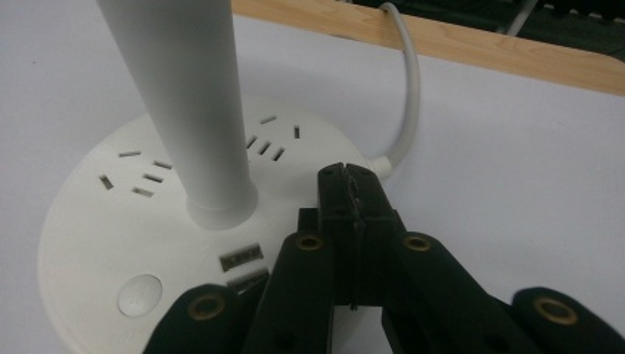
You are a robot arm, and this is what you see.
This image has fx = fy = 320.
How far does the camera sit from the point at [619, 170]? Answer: I'd estimate 18.0 cm.
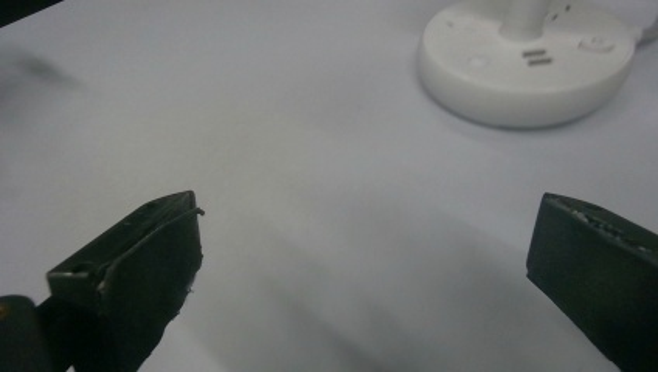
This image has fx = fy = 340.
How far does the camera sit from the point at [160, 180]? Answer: I'd estimate 21.3 cm.
